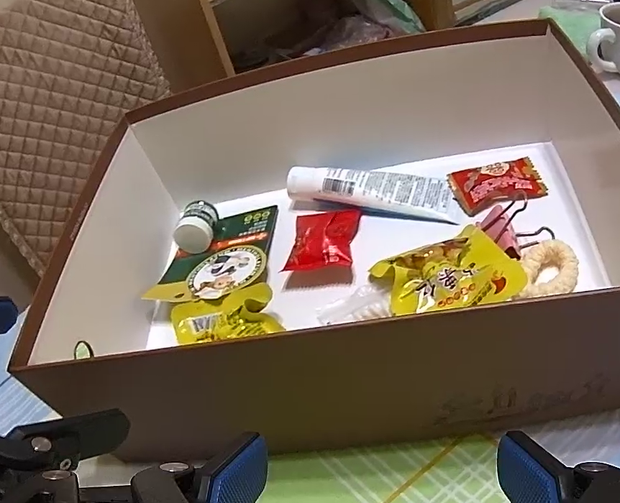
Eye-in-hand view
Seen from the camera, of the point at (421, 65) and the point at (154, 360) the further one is the point at (421, 65).
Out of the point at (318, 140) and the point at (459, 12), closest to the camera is the point at (318, 140).
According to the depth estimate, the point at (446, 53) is 36.4 centimetres from the camera.
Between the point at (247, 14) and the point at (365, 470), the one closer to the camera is the point at (365, 470).
